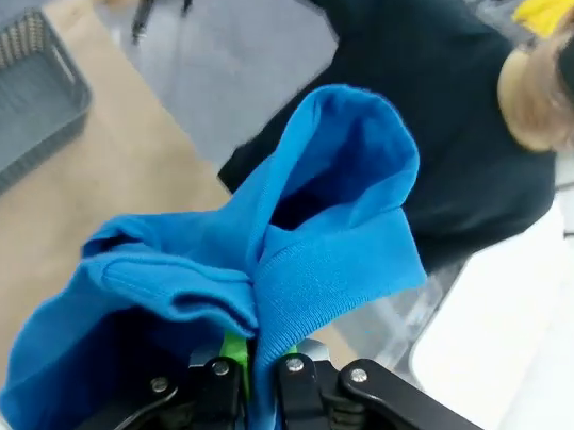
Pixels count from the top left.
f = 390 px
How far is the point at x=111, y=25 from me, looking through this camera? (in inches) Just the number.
58.6
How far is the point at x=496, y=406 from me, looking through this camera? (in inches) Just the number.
43.0
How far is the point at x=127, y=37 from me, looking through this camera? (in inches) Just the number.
59.8
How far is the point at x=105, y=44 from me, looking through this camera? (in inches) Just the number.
25.5
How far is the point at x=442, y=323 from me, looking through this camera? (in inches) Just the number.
38.6
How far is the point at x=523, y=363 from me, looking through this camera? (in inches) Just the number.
47.2
